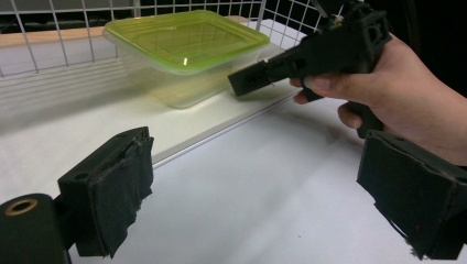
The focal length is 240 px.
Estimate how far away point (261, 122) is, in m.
0.26
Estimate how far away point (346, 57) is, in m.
0.18
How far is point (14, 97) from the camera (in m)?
0.20
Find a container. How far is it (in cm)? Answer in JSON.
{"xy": [189, 67], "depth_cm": 19.6}
